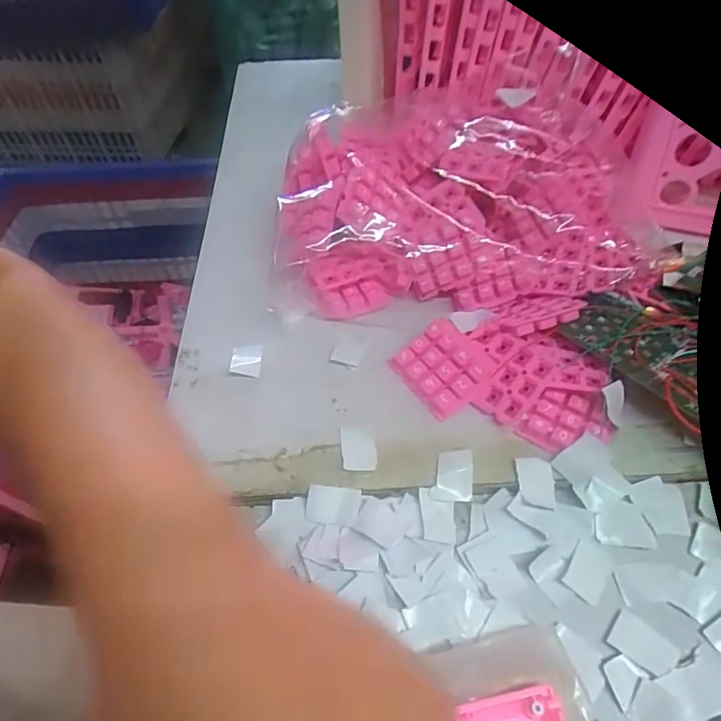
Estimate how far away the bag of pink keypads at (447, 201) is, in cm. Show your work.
Endpoints: (274, 265), (661, 237)
True span ≈ 30.0 cm
Span in pixels = √((661 - 274)² + (265 - 237)²) = 388 px
Focal length ≈ 510 px
Distance from the camera = focal length · true span / span in pixels = 510 · 30.0 / 388 = 39.4 cm
